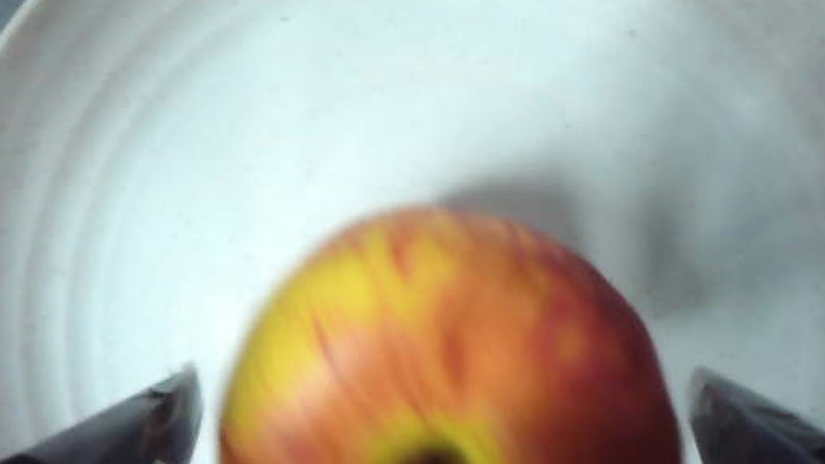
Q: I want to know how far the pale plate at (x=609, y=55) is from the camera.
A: 0.144 m.
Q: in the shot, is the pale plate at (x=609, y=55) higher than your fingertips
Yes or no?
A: Yes.
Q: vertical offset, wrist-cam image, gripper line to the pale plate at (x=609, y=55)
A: Up by 0.056 m.
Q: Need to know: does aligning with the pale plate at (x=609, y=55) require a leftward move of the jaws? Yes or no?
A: No.
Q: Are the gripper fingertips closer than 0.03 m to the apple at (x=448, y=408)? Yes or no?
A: No.
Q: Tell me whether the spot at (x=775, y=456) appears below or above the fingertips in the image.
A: Below.
